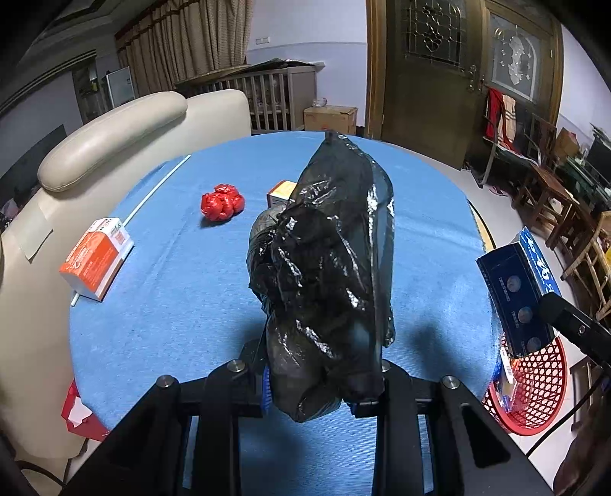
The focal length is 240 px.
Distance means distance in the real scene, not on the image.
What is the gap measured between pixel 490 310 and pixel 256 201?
398 millimetres

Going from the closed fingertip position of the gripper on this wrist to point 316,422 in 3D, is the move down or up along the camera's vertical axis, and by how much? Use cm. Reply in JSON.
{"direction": "down", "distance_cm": 10.5}

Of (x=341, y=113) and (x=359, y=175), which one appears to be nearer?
(x=359, y=175)

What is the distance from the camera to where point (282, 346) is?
82mm

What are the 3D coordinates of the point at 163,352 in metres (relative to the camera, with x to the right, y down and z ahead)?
(-0.156, 0.102, 0.210)

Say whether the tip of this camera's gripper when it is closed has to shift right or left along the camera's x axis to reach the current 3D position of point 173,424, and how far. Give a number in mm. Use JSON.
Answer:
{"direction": "left", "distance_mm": 40}

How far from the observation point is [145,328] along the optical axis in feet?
0.752

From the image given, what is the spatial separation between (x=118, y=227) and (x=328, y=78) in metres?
2.548

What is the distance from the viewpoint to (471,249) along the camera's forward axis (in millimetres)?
295

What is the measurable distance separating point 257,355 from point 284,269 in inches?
1.44

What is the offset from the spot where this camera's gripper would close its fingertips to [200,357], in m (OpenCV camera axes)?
(-0.107, 0.065, 0.079)

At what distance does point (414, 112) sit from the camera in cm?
183.9

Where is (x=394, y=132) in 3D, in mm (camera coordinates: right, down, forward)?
(973, -1386, 2132)

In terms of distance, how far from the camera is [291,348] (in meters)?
0.081

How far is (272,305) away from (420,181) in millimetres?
466

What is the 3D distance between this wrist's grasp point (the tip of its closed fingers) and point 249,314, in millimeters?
131

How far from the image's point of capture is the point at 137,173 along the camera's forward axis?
1.619 ft

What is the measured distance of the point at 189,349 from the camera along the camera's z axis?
215 millimetres

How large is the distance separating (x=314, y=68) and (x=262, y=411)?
264.6 centimetres

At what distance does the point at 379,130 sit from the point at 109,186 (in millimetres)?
2540

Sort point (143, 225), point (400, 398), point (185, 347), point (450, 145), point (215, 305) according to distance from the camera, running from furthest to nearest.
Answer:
point (450, 145) > point (143, 225) > point (215, 305) > point (185, 347) > point (400, 398)

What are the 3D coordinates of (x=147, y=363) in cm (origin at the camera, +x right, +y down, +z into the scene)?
(-17.5, 11.4, 20.0)

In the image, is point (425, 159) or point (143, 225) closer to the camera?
point (143, 225)

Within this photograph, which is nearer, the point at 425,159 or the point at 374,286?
the point at 374,286

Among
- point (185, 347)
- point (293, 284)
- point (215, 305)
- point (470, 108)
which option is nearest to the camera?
point (293, 284)

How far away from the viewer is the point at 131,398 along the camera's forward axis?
16.7 centimetres

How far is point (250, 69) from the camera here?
58.79 inches
